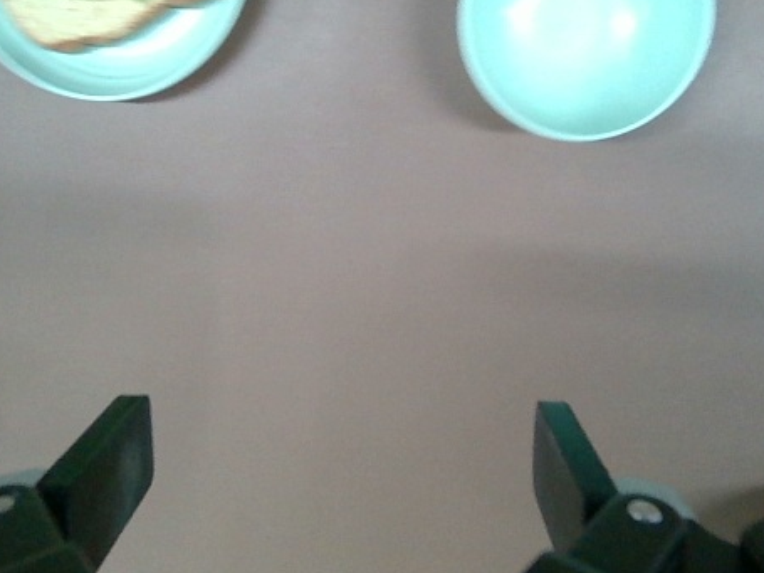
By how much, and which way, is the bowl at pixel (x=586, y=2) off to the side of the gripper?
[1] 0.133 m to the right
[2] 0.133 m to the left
[1]

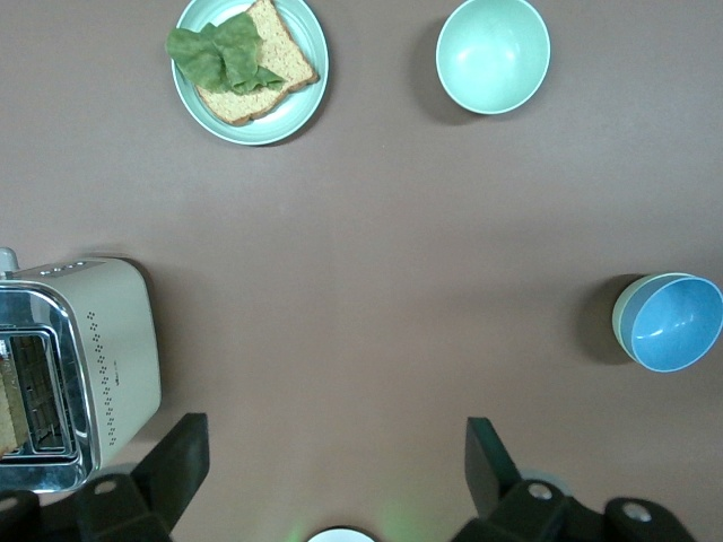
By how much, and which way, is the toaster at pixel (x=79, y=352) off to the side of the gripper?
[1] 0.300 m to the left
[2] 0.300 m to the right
[1]

